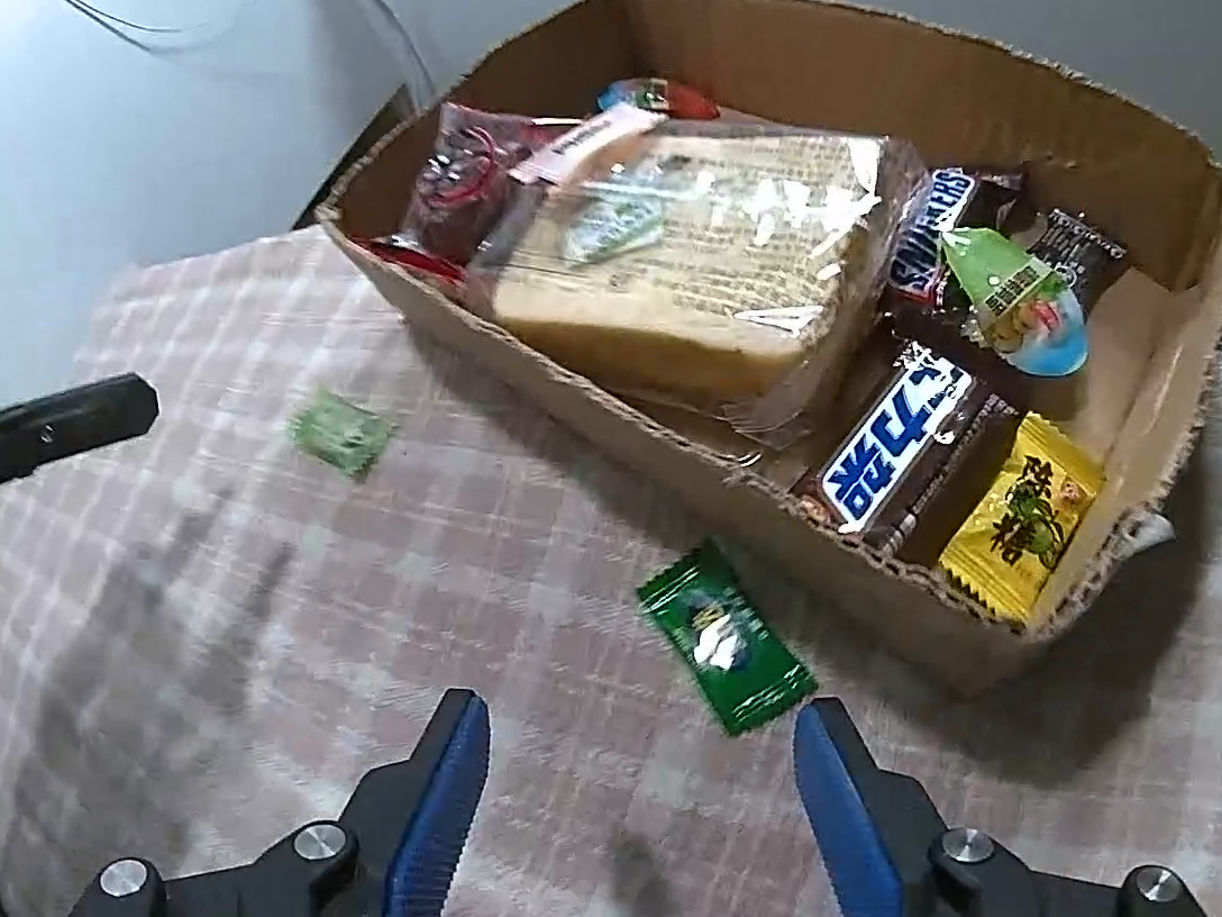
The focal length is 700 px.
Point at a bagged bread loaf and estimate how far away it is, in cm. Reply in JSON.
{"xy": [708, 271], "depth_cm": 16.4}
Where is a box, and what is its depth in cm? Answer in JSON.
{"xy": [813, 63], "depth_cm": 20.9}
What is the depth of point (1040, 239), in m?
0.175
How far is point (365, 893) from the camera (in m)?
0.069
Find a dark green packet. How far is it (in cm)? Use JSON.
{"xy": [739, 662], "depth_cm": 16.7}
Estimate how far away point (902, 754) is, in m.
0.151
